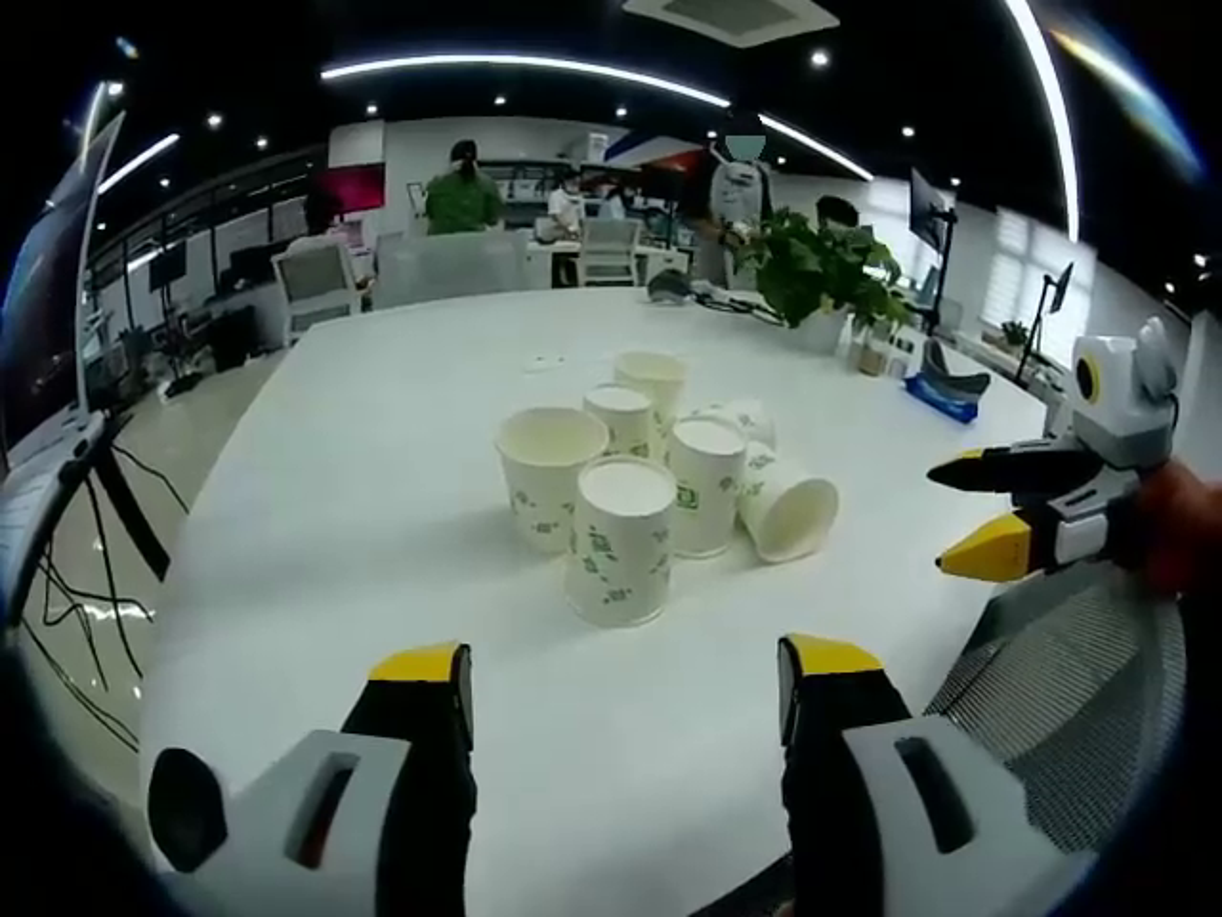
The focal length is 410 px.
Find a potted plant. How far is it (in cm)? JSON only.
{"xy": [821, 276], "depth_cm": 69.0}
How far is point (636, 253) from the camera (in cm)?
309.0
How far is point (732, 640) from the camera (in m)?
0.229
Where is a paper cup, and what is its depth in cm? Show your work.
Position in the image: (545, 444)
Edge pixels: (517, 528), (564, 409)
Apparent span = √((564 − 517)² + (528 − 409)²) = 128 px
True span ≈ 8.9 cm
Distance from the camera = focal length × true span ÷ apparent span = 410 × 8.9 ÷ 128 = 28.5 cm
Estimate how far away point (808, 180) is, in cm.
427.1
